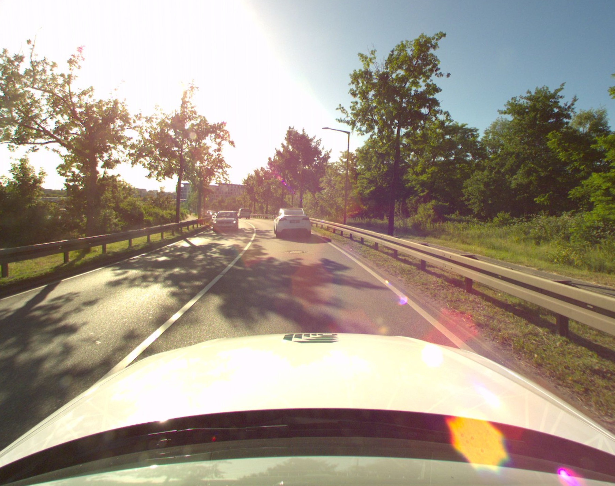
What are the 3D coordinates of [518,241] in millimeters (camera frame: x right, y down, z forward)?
(9383, -90, 14816)

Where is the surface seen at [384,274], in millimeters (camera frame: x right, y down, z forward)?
(1727, 691, 7582)

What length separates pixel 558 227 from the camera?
52.6 feet

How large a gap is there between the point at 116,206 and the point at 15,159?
10631 millimetres

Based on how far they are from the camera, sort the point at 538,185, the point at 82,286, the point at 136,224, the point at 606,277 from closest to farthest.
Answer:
the point at 82,286, the point at 606,277, the point at 136,224, the point at 538,185

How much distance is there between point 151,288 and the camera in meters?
6.82

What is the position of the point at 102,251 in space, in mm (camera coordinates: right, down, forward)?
(-7184, 271, 11637)

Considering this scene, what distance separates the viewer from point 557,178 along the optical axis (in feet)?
66.8

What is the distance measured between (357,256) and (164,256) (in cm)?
644

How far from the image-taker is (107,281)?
7470 mm

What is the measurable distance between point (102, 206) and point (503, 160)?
28.6 metres

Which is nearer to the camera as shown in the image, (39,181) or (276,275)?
(276,275)

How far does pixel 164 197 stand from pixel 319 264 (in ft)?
152

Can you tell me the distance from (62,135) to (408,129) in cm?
1106

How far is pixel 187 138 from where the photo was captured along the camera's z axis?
19890 millimetres

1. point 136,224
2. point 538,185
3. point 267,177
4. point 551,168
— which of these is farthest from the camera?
point 267,177

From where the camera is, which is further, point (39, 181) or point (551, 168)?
point (551, 168)

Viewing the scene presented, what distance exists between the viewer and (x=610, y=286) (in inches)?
273

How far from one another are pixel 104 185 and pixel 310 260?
18.0 meters

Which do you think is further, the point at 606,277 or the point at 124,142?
the point at 124,142

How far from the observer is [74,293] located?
642cm

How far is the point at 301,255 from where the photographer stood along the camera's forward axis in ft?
35.8

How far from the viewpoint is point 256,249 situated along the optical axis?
41.7 ft
